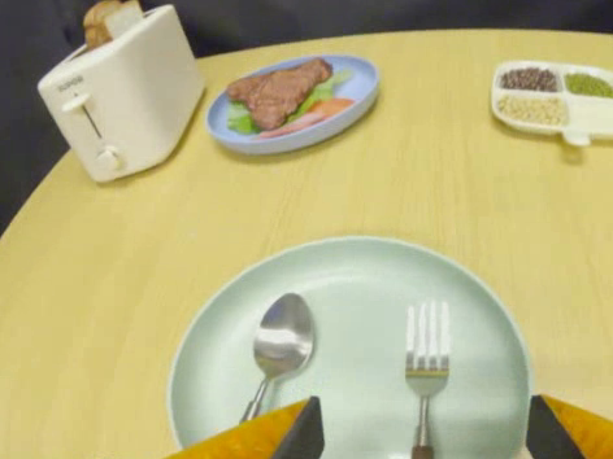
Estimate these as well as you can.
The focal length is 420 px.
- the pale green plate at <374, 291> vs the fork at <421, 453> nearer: The fork.
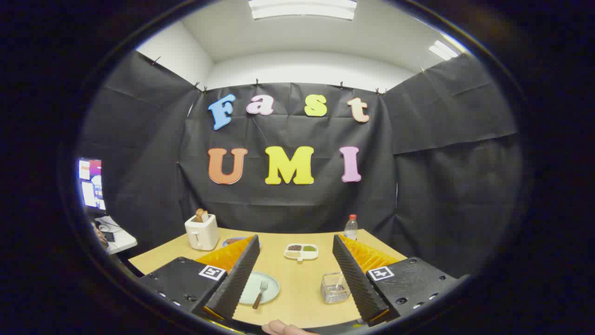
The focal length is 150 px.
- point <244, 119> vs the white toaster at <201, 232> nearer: The white toaster at <201, 232>.
